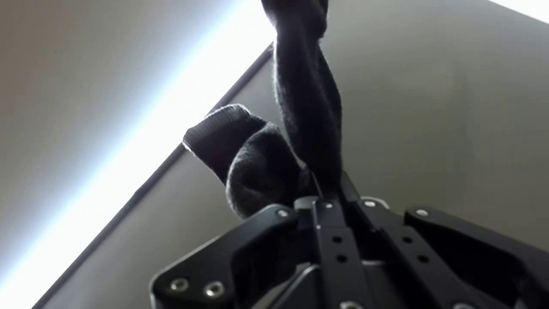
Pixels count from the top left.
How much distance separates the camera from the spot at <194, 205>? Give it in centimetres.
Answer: 47.6 centimetres
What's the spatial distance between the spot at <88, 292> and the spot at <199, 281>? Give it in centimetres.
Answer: 54.3 centimetres
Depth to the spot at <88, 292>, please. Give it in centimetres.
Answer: 51.1 centimetres
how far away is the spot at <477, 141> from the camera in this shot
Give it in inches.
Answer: 14.5 inches
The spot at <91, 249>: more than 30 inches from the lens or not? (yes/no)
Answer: no
